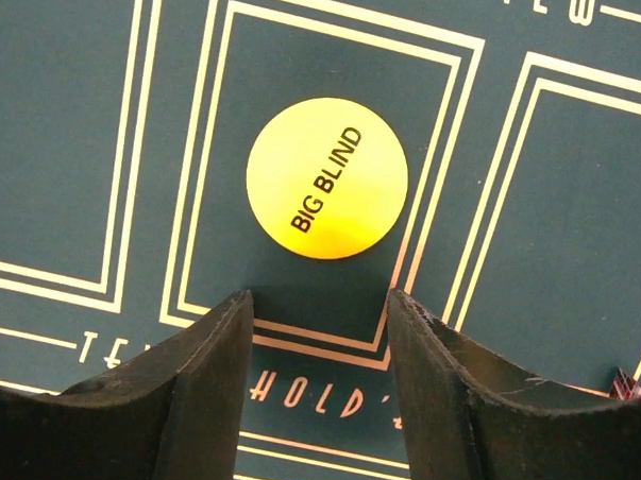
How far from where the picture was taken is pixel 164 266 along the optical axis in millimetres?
149

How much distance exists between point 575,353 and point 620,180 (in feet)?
0.19

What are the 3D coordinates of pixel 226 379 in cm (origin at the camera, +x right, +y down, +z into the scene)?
(-2.1, 3.2, 10.5)

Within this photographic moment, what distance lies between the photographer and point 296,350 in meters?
0.16

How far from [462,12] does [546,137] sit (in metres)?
0.04

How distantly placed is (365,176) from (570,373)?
99 mm

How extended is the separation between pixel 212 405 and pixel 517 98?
0.12 meters

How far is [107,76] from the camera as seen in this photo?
0.14m

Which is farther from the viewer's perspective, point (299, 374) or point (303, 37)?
point (299, 374)

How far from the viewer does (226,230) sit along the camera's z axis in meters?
0.15

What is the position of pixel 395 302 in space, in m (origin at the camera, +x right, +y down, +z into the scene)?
(0.021, 0.018, 0.130)

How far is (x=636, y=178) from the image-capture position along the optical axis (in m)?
0.14

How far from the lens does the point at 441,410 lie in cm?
8.0

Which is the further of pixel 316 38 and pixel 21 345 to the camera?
pixel 21 345

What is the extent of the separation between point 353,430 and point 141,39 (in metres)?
0.14

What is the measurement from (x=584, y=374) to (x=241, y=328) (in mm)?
119

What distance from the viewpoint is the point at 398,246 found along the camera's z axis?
14.7 centimetres

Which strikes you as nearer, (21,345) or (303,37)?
(303,37)

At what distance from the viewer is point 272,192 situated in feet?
0.46

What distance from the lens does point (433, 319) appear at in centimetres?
11.3

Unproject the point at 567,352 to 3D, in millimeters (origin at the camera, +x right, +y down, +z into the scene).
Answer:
(84, 38, 155)
